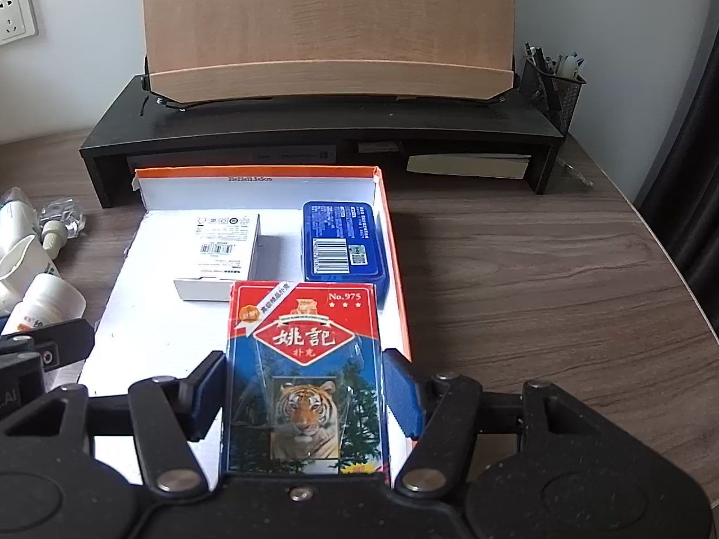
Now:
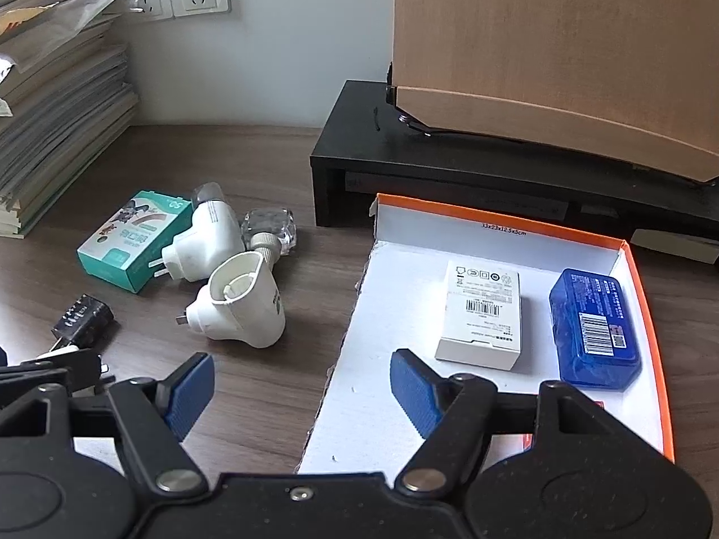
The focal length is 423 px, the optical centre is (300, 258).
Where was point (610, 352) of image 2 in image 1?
[345, 270]
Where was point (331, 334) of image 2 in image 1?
[100, 294]
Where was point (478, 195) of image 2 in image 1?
[223, 153]
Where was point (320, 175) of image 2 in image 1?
[90, 164]
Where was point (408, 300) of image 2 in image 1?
[165, 255]
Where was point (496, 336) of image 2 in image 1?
[225, 270]
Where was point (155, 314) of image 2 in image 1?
out of view
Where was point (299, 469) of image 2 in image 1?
hidden
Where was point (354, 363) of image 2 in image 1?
[115, 315]
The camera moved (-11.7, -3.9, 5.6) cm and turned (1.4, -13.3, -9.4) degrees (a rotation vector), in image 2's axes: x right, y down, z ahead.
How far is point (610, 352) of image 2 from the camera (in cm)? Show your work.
Match in image 1: (345, 270)
Lens distortion: too large to triangulate
Estimated depth ≈ 22.8 cm
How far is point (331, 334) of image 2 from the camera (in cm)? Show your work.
Match in image 1: (100, 294)
Lens distortion: too large to triangulate
Estimated depth ≈ 31.0 cm
